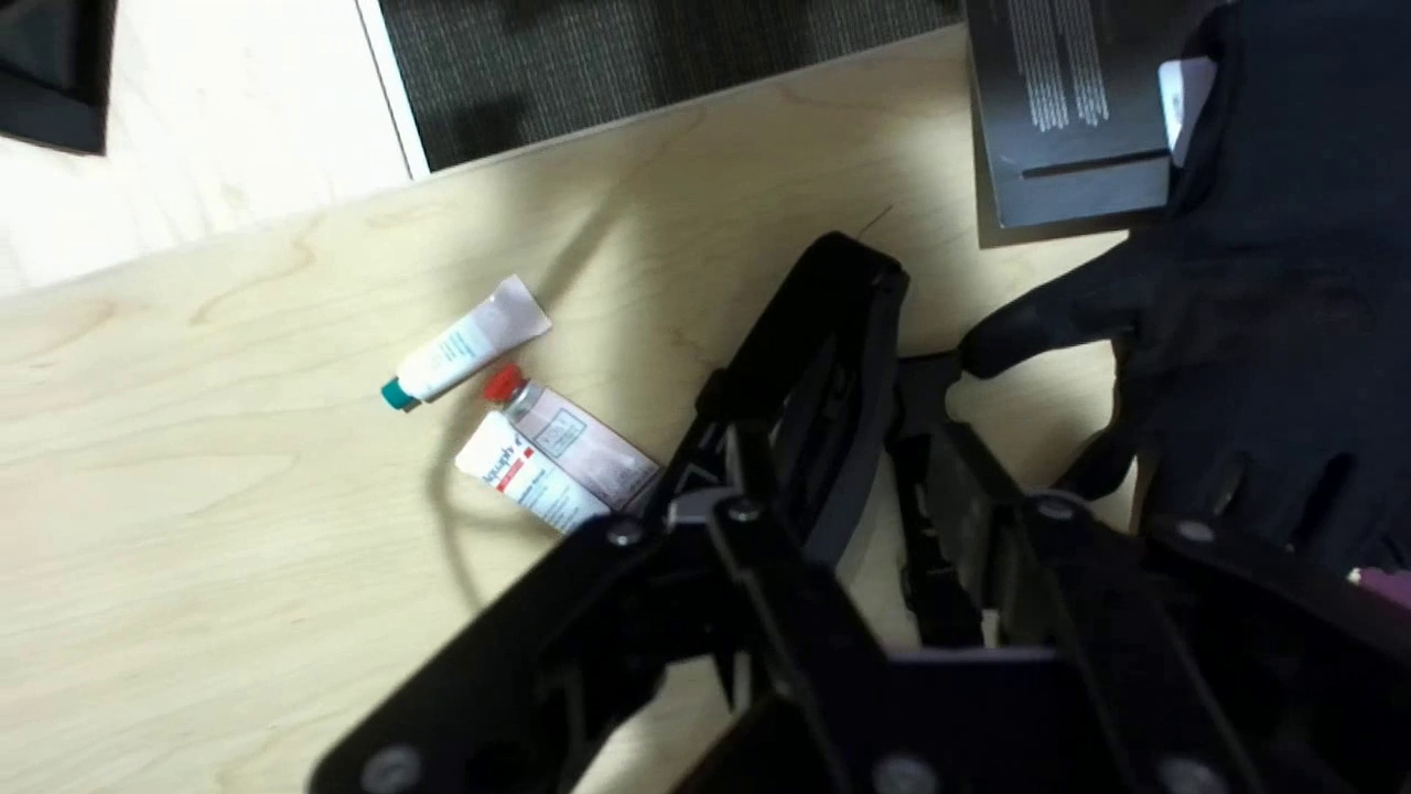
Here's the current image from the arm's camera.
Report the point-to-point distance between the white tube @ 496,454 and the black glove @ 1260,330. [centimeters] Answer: 28.0 centimeters.
